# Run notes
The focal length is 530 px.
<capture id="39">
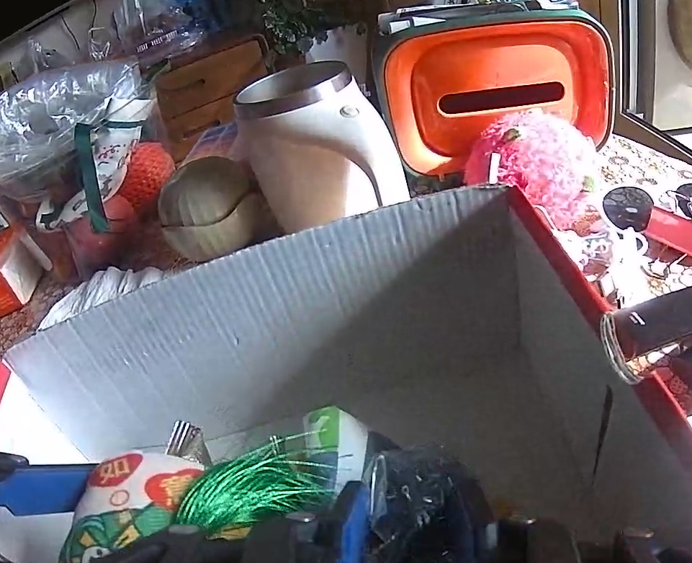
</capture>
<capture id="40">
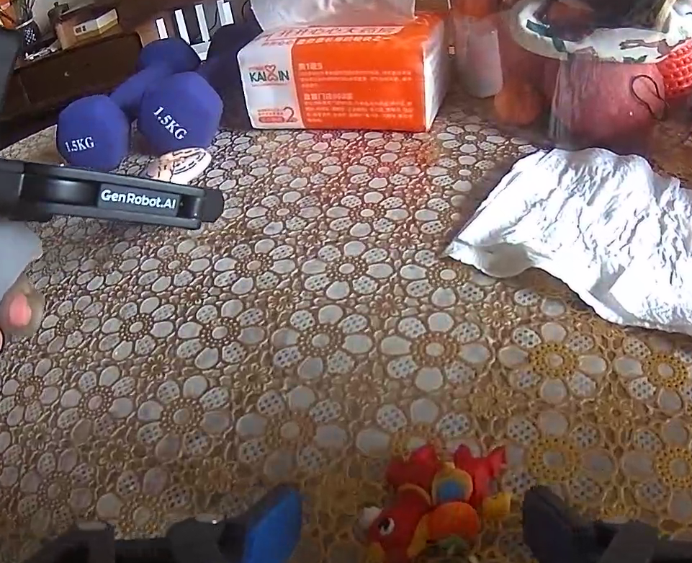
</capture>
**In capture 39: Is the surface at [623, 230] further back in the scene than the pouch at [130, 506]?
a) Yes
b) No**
a

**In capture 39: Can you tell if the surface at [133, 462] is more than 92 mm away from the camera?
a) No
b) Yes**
b

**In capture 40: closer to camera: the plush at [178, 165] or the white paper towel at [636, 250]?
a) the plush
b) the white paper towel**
b

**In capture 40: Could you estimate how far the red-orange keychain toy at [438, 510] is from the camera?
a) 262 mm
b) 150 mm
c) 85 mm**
b

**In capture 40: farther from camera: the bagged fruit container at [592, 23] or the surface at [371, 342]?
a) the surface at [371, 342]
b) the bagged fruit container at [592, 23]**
b

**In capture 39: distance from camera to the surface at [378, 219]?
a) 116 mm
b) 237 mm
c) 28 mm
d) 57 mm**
b

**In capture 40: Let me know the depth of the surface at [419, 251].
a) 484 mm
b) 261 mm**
b

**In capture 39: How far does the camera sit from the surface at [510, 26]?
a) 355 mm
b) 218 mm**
a

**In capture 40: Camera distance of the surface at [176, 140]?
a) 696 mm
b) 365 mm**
b

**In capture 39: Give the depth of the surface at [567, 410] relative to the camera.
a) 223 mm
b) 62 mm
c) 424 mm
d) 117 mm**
a

